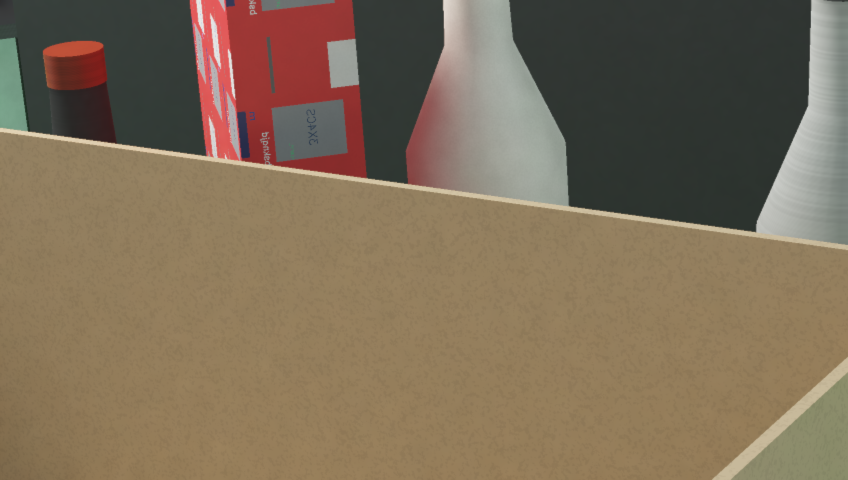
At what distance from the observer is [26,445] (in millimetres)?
1080

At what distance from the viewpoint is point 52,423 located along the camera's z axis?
1.065 metres

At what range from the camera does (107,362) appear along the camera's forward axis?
1030 mm

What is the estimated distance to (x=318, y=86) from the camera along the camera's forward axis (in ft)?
3.186

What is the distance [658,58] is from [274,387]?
0.458 metres

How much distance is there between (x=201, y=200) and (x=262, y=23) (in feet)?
0.265

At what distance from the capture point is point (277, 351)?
3.180ft

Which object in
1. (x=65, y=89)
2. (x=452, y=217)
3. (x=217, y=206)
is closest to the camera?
(x=452, y=217)

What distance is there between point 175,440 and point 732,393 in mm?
291

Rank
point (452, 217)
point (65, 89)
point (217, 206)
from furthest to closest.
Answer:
point (65, 89)
point (217, 206)
point (452, 217)

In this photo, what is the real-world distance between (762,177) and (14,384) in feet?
1.600

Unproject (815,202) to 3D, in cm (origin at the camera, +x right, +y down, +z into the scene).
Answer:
(15.7, -1.5, 89.7)

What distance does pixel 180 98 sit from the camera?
5.211 feet

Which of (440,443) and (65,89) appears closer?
(440,443)

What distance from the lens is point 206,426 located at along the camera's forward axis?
1008mm

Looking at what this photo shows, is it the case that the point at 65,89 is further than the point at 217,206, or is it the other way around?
the point at 65,89

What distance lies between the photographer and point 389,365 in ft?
3.073

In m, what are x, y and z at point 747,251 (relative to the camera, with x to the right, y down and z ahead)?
(0.119, 0.004, 0.823)

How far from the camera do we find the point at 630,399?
87.4 centimetres

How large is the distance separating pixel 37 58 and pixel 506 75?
0.711 meters

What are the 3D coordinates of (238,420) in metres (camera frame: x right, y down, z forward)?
(-0.083, 0.080, 0.996)

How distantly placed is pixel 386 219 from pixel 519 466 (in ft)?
0.377
